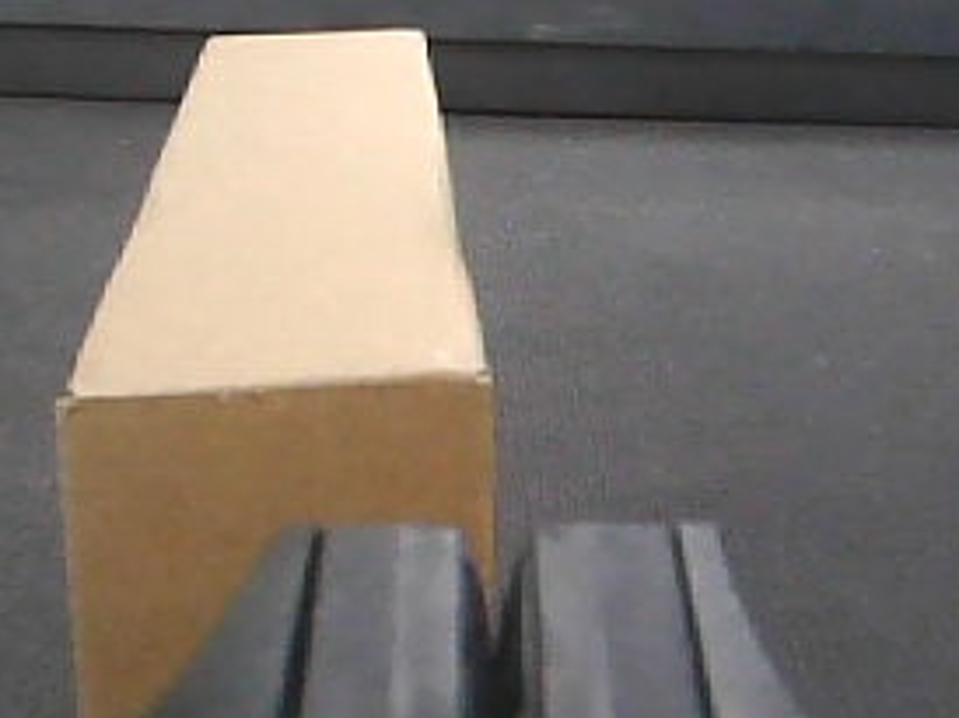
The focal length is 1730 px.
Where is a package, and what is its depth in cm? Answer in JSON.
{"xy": [288, 292], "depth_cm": 23.9}
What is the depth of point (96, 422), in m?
0.21
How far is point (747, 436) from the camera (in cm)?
56.3
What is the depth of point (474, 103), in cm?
95.2
